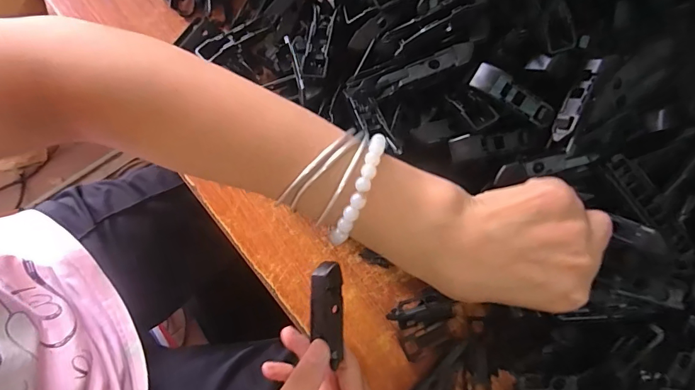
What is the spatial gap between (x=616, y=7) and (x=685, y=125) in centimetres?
8.8

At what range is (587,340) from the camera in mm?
263

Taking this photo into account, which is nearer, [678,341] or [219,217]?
[678,341]

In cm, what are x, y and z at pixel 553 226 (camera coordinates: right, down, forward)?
(10.3, 1.6, 20.7)

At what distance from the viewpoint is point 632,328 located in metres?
0.257

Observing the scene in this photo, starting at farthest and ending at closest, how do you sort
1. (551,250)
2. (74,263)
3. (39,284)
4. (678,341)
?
(74,263) > (39,284) > (678,341) > (551,250)

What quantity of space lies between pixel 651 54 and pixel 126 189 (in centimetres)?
48.6

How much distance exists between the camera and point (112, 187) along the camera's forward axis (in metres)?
0.456

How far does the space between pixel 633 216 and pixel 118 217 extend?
1.482 ft

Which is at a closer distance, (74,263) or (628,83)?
(628,83)

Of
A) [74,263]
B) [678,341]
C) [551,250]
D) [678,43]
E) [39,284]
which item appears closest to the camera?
[551,250]

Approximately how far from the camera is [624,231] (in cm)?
25.5

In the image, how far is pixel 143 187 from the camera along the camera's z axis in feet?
1.498

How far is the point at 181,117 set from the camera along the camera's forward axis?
18.8 cm

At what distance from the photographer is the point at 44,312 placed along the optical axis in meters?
0.345

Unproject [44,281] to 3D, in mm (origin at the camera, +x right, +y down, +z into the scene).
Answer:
(-258, 74, 350)

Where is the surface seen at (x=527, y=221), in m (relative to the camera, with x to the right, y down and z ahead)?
(0.091, 0.014, 0.209)

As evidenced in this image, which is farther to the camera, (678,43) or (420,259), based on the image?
(678,43)

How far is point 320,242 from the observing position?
0.320 metres

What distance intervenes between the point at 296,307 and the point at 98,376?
0.190 metres

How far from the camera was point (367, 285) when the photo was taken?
0.314 metres

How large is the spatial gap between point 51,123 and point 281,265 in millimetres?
175

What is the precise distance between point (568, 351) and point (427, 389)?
0.310ft
